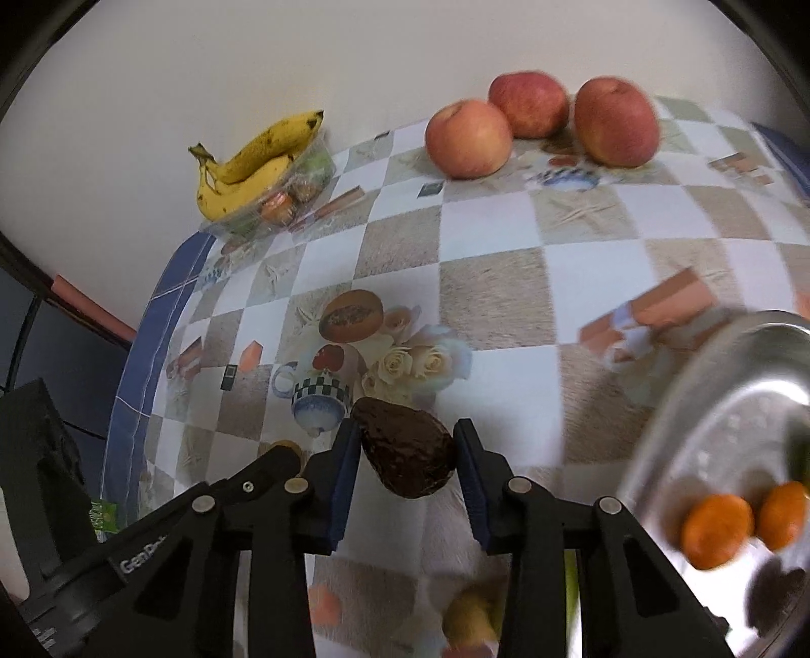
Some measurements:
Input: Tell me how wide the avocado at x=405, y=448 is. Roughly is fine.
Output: About 31 millimeters.
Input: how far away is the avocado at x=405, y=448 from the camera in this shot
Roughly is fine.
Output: About 107 millimeters.
